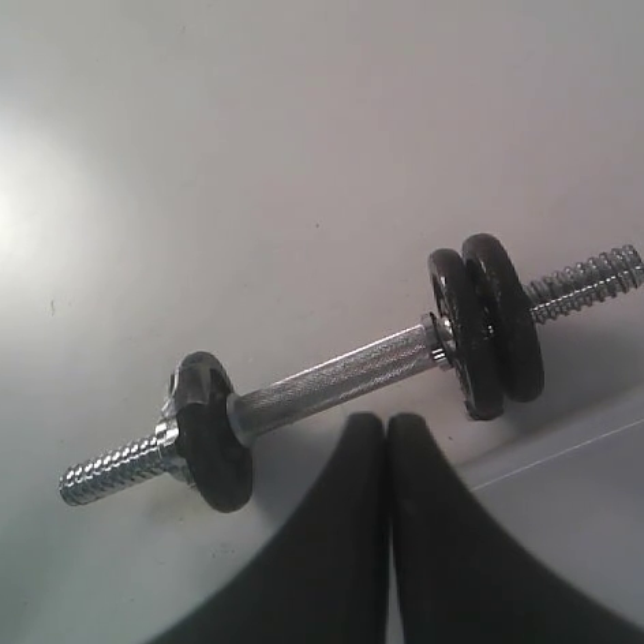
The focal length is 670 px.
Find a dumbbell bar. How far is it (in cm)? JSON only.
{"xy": [482, 334], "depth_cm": 32.8}
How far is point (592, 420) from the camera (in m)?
0.38
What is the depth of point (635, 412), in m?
0.37
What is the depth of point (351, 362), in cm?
38.8
